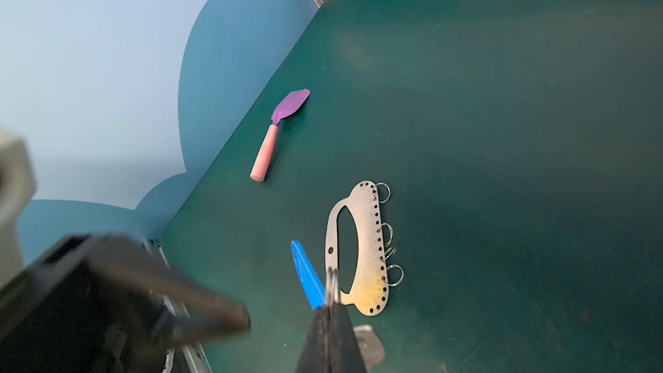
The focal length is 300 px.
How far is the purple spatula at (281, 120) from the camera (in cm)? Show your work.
Real span ≈ 19.5 cm
Edges: (251, 177), (298, 90)
Span in pixels = √((298 - 251)² + (177 - 90)²) = 99 px
Distance = focal length × real span / span in pixels = 300 × 19.5 / 99 = 59.1 cm
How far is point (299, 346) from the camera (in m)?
0.336
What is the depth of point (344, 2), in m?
0.715
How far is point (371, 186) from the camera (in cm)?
38.8
